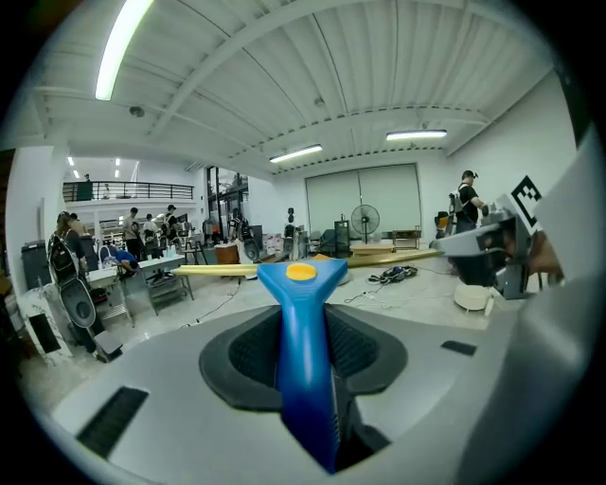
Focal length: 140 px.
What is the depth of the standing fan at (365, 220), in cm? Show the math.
Real span: about 84.2 cm
Endpoints: (353, 209), (376, 230)
Span in the image = sqrt((376 - 353)^2 + (230 - 209)^2) = 31 px
Distance from the camera = focal length * real span / span in the image = 140 * 84.2 / 31 = 380.3 cm
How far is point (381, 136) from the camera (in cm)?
262.0
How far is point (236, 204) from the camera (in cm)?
538.4
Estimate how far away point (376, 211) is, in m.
3.551
